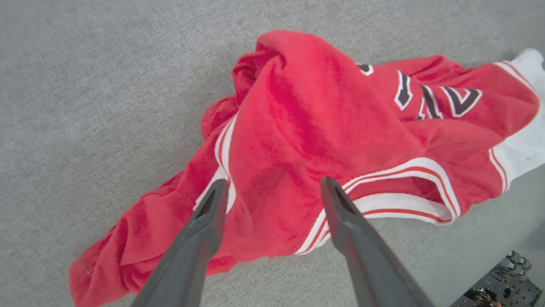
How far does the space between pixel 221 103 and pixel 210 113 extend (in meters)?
0.010

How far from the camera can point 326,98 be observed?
10.6 cm

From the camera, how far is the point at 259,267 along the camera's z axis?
0.185 metres

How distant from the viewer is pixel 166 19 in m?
0.177

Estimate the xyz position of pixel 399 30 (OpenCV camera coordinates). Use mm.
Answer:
(113, -110, 200)

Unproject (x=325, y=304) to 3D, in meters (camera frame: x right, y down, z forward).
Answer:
(0.046, 0.132, 0.201)

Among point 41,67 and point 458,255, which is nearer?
point 41,67

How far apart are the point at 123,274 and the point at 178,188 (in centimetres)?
6.5

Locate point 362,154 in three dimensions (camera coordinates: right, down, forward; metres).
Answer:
(0.044, 0.000, 0.113)

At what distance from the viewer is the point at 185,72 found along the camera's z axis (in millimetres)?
175

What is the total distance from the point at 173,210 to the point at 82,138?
9.0 cm

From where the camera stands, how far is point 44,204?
6.42 inches

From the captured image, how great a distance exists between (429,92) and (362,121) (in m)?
0.097

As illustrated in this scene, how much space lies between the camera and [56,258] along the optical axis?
0.164m

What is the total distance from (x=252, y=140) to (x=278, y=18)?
0.418 feet

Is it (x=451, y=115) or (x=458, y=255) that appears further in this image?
(x=458, y=255)

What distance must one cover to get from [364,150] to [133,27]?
190mm

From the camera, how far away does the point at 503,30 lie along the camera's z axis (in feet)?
0.728

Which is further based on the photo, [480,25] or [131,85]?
[480,25]

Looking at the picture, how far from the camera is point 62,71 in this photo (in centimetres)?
16.7

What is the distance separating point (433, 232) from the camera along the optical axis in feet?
0.714
